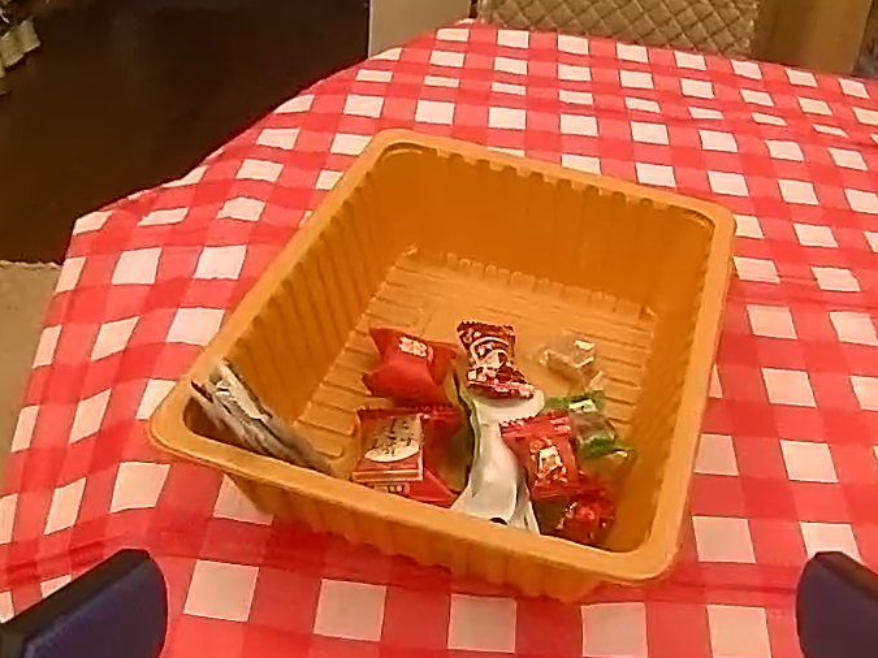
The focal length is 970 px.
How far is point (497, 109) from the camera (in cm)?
75.3
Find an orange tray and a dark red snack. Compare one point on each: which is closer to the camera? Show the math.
Orange tray: pixel (432, 237), depth ≈ 58.6 cm
Dark red snack: pixel (411, 366), depth ≈ 46.9 cm
Depths: 46.9 < 58.6
Closer: dark red snack
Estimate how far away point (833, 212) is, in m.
0.679
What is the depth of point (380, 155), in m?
0.554
